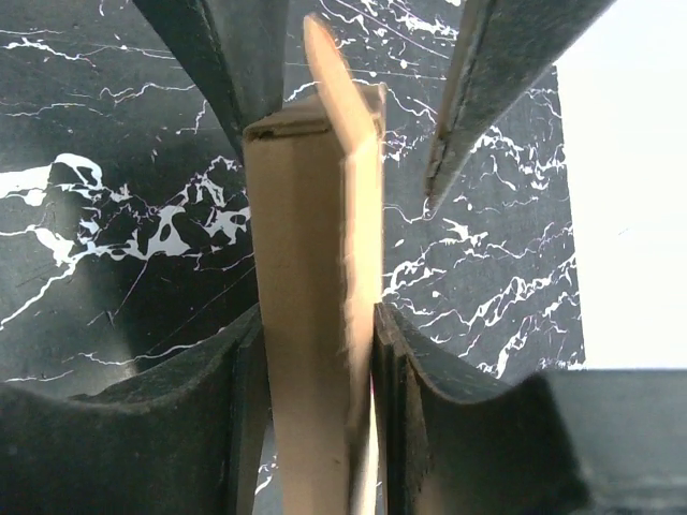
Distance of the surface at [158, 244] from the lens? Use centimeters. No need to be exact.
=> 23 centimeters
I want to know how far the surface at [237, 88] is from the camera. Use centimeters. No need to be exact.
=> 10 centimeters
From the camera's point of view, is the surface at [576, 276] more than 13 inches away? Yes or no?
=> Yes
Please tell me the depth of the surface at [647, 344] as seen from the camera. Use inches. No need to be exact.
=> 19 inches
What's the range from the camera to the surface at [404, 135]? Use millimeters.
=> 336 millimeters
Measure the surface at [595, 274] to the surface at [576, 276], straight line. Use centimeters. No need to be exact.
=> 2 centimeters
